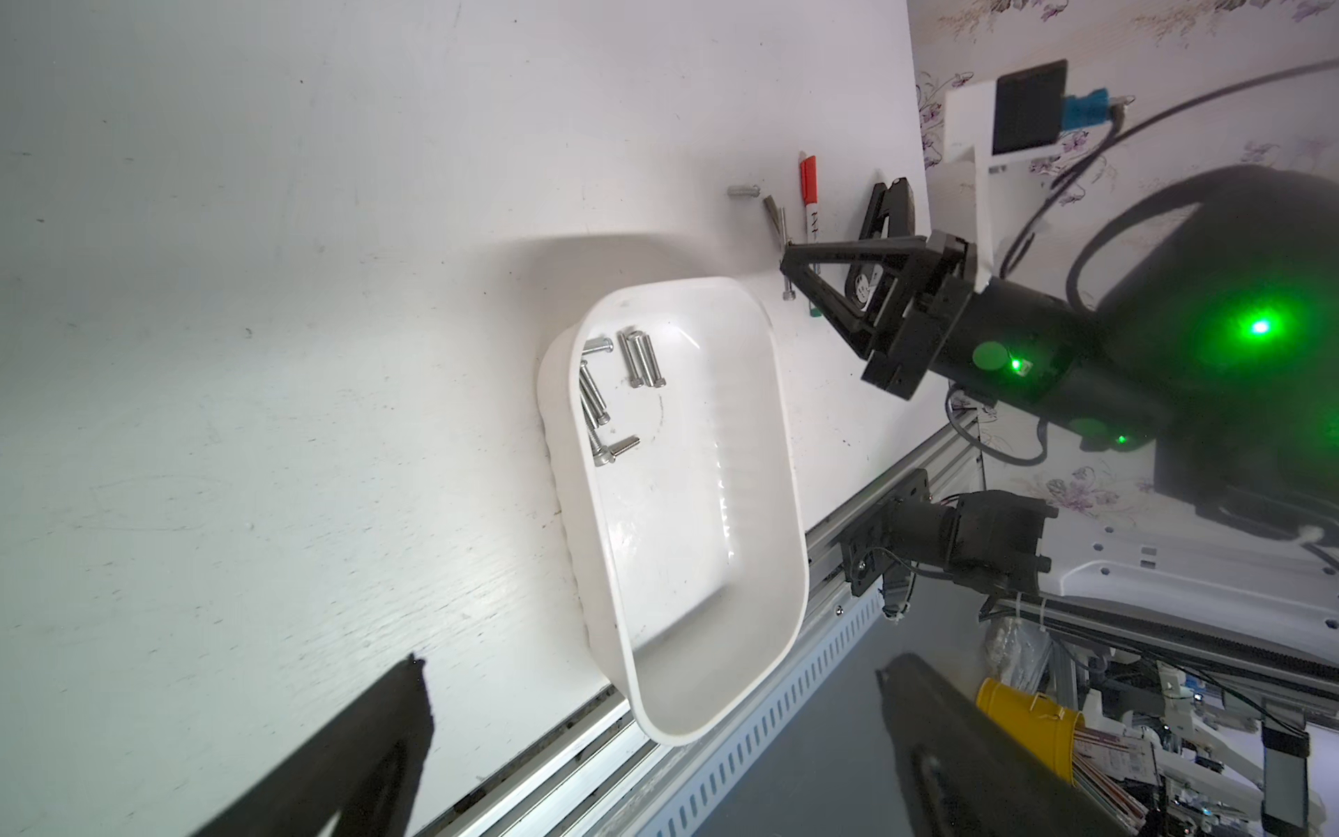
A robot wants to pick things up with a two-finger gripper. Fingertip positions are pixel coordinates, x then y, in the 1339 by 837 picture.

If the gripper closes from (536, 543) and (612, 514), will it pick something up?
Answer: Yes

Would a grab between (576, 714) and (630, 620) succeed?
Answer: Yes

